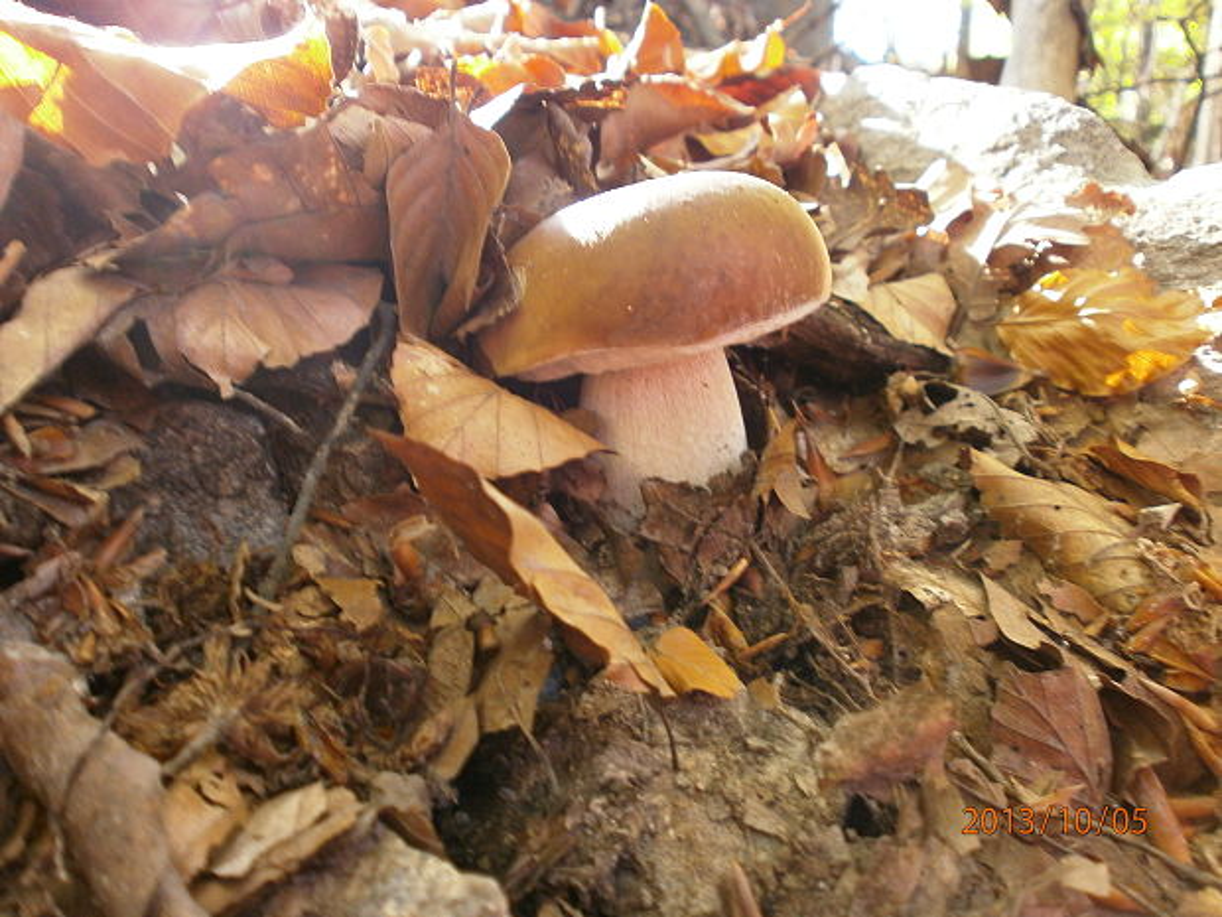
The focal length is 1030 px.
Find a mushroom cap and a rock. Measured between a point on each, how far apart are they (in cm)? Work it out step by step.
Mushroom cap: at (657, 275), depth ≈ 25.6 cm
Rock: at (205, 484), depth ≈ 26.5 cm
Gap in the image plane ≈ 12.7 cm
Depth gap = 26.5 − 25.6 = 0.9 cm
Distance = √(gap in the image plane² + depth gap²) = √(12.7² + 0.9²) = 12.7 cm
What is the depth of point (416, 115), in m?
0.290
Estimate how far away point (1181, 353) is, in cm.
35.2
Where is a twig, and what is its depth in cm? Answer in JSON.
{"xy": [326, 450], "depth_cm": 26.5}
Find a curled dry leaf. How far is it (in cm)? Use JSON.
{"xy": [529, 563], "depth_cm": 22.2}
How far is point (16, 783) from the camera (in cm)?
19.2
